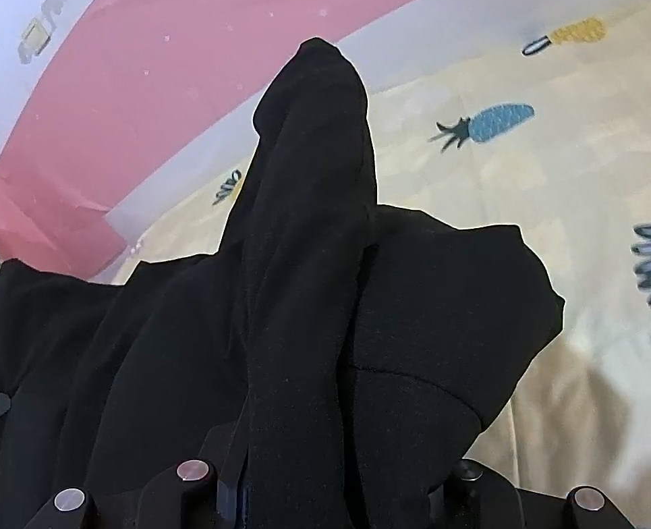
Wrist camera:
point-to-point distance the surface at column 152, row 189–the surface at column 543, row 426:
44.3 inches.
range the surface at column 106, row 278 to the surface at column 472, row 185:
53.2 inches.
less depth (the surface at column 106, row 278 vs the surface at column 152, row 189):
The surface at column 152, row 189.
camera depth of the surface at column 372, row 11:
27.6 inches.
